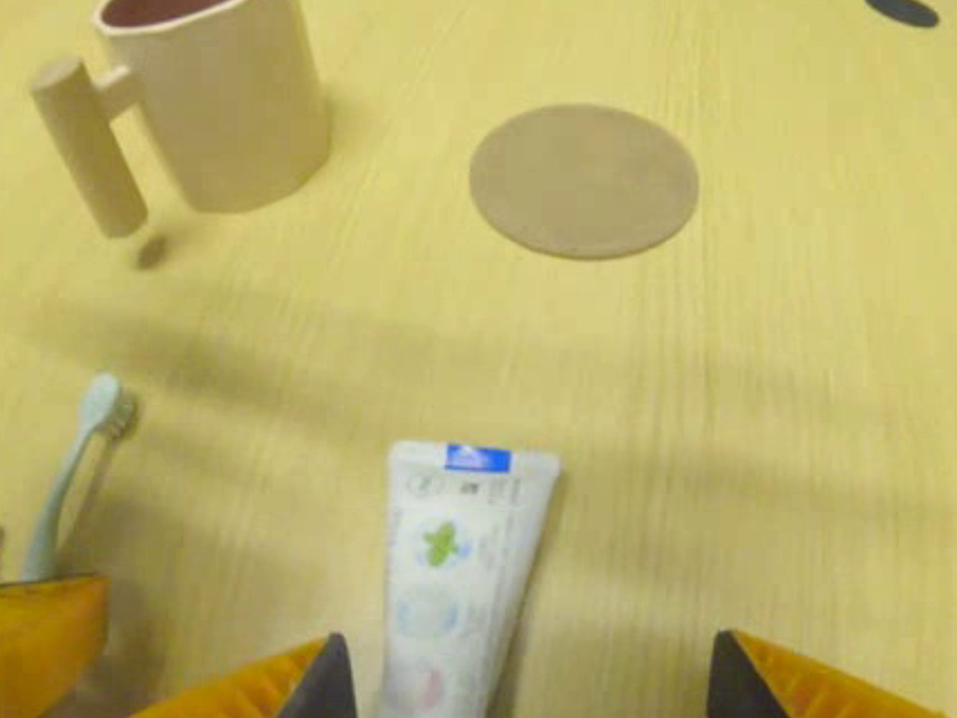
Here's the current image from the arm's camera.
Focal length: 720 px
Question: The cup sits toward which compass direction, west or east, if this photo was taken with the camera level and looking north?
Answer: west

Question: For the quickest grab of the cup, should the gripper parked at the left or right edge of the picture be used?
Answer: left

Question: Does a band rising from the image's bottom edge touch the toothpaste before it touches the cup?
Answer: yes

